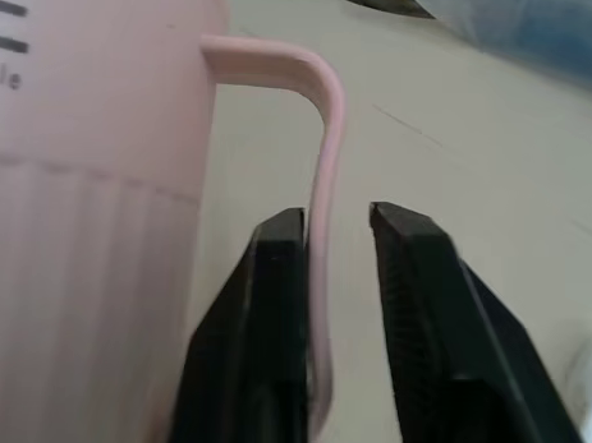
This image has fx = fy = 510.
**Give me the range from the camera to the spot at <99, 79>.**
approximately 7.7 cm

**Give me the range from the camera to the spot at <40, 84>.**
approximately 7.1 cm

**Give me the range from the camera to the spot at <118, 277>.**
approximately 8.0 cm

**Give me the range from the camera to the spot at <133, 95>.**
approximately 8.1 cm

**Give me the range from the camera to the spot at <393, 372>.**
approximately 7.8 cm

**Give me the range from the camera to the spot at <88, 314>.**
approximately 7.7 cm

